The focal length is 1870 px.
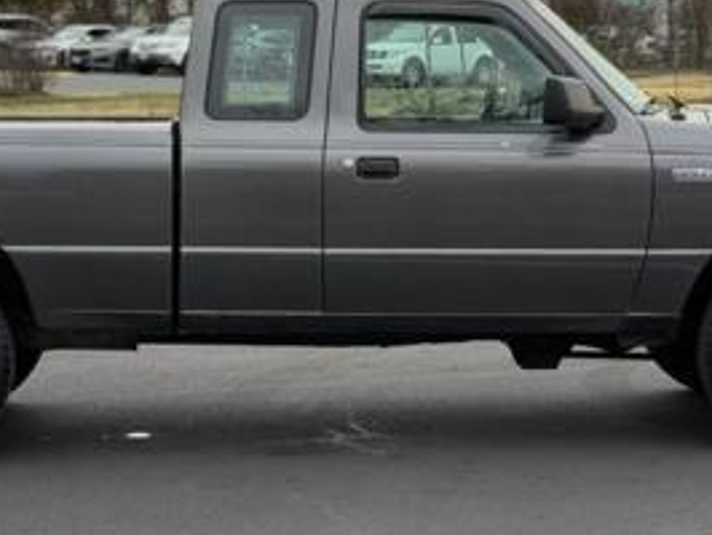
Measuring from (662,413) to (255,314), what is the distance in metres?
2.08

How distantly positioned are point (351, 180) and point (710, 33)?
1159 inches

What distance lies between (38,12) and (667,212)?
34121 millimetres

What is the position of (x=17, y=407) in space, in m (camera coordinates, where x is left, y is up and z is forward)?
(1.56, -0.65, 8.55)

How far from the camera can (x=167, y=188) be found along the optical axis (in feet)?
23.8

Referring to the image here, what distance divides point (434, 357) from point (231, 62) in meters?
2.93

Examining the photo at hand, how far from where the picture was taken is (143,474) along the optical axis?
7208mm

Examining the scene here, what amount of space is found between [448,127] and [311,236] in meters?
0.70

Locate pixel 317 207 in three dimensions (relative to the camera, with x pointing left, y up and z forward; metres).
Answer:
(0.15, 0.23, 7.27)

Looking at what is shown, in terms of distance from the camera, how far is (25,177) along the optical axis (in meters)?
7.25

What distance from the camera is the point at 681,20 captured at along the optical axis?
45.5 m

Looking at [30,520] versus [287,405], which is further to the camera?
[287,405]

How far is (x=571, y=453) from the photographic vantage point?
7.59 m

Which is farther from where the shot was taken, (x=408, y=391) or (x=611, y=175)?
(x=408, y=391)

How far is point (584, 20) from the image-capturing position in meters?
56.1

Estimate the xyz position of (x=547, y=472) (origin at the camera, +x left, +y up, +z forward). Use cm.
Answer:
(-74, -79, 726)

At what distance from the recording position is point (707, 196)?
736 centimetres

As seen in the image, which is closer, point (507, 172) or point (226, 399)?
point (507, 172)

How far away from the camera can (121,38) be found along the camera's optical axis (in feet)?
181

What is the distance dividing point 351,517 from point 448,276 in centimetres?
119

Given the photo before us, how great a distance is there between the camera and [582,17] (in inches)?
2224
